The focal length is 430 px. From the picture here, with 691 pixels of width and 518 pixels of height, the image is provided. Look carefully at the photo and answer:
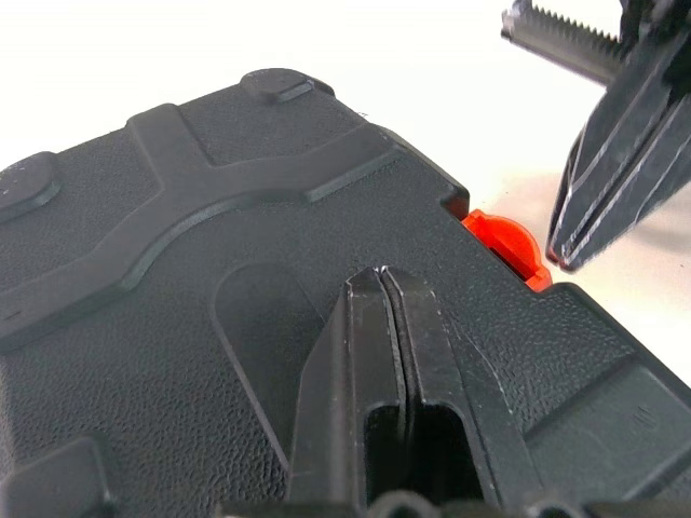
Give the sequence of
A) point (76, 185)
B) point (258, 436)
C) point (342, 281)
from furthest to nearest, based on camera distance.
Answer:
point (76, 185)
point (342, 281)
point (258, 436)

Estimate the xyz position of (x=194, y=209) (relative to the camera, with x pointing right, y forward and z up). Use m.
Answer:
(-0.045, 0.127, 0.015)

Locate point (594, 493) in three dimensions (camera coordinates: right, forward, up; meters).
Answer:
(0.046, 0.078, -0.043)

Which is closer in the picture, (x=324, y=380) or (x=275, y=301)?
(x=324, y=380)

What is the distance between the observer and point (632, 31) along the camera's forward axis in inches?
5.18

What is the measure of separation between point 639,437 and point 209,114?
0.161m

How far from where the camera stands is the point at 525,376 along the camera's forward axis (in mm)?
91

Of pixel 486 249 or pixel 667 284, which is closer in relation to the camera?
pixel 486 249

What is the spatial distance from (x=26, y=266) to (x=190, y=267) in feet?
0.174

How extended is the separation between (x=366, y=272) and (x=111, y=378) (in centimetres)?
6.2

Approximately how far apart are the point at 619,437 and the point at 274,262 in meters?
0.087

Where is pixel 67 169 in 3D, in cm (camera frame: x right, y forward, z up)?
(-9.5, 14.4, 3.1)

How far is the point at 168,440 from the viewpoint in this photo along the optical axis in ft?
0.283

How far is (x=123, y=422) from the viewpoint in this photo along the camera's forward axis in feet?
0.292

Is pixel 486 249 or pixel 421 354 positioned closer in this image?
pixel 421 354

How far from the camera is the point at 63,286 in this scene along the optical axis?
106mm

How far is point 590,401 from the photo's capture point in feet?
0.288

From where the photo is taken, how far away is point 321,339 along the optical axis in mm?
72

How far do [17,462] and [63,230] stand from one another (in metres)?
0.068

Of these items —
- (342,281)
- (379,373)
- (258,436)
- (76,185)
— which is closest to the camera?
(379,373)

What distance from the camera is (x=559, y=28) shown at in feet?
0.488

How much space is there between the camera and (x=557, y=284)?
10.3 centimetres
